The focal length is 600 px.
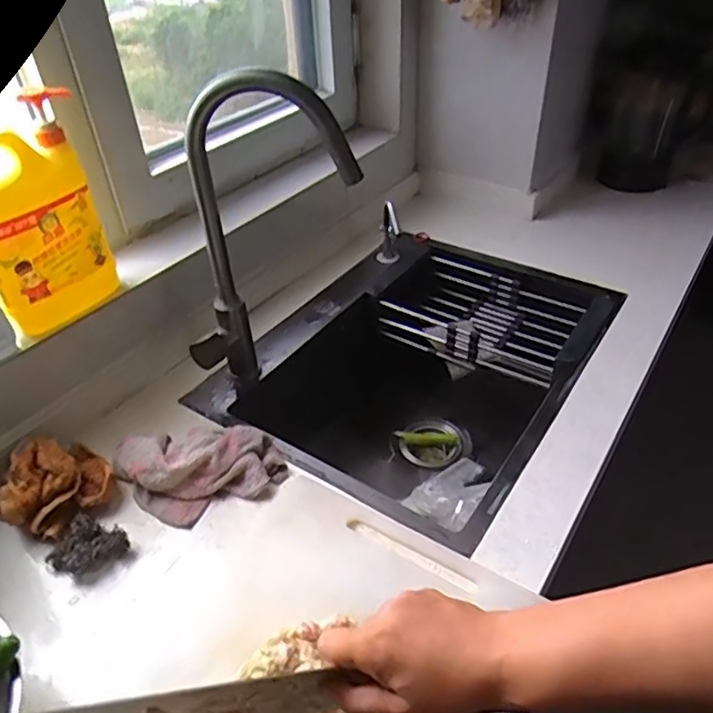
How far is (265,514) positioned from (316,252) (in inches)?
25.32

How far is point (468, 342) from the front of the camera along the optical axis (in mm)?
1056

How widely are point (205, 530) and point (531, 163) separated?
1134 millimetres

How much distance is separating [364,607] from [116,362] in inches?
21.98

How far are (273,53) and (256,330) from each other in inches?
31.12

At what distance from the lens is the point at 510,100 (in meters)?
1.285

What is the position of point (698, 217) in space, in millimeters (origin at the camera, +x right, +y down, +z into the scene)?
(792, -321, 1380)

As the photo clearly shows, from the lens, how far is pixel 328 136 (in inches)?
26.67

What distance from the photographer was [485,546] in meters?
0.677

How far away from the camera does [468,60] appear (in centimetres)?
120.3

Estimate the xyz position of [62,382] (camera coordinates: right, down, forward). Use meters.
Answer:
(-0.459, 0.040, 0.930)

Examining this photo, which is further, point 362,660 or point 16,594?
point 16,594

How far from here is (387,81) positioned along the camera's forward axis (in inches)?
53.78

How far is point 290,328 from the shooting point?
41.33 inches

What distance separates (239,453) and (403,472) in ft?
1.348

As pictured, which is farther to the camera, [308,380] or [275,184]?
[308,380]

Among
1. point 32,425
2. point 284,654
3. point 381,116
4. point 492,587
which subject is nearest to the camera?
point 284,654

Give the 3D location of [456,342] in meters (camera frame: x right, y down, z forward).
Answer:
(0.181, -0.026, 1.077)

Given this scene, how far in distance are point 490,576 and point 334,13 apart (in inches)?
45.78

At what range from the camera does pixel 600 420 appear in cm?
87.6

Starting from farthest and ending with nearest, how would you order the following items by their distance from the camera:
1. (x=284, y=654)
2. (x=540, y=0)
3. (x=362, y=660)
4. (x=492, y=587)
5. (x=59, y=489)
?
1. (x=540, y=0)
2. (x=59, y=489)
3. (x=492, y=587)
4. (x=284, y=654)
5. (x=362, y=660)

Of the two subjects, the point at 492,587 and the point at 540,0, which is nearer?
the point at 492,587

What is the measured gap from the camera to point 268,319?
1214 millimetres
